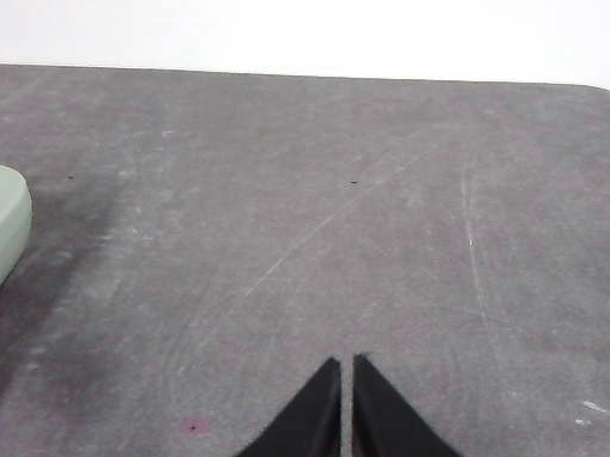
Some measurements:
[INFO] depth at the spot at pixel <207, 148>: 49.7 centimeters
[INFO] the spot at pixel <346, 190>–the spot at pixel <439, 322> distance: 16.3 centimeters
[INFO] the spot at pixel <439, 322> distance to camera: 30.8 centimeters
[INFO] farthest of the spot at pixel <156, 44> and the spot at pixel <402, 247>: the spot at pixel <156, 44>
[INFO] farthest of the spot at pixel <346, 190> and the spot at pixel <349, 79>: the spot at pixel <349, 79>
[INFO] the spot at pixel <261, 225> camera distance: 39.1 centimeters
